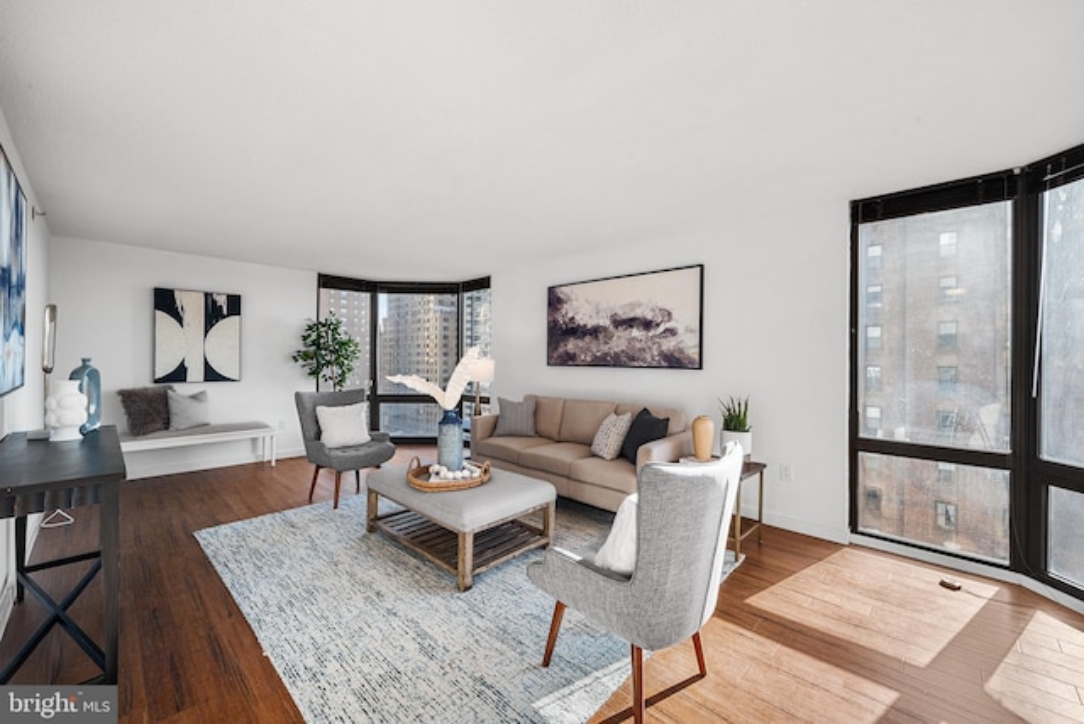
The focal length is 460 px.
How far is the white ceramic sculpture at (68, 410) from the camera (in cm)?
213.5
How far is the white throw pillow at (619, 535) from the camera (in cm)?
169.2
